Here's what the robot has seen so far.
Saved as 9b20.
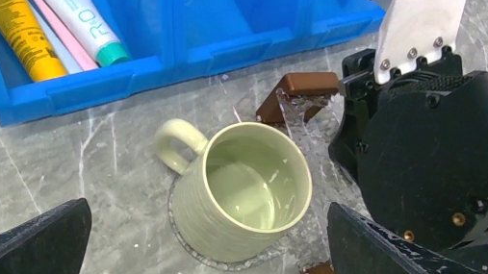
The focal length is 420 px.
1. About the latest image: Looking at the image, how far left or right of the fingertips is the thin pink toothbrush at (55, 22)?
16.2 cm left
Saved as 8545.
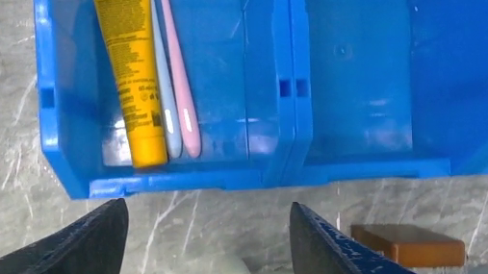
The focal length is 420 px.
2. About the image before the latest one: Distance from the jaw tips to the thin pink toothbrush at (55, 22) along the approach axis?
28.1 cm
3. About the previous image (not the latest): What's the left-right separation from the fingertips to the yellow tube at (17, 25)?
18.3 cm left
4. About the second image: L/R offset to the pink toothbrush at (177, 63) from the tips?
3.5 cm left
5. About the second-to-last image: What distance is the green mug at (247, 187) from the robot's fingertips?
26.3 cm
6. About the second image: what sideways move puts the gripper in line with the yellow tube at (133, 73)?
6.7 cm left
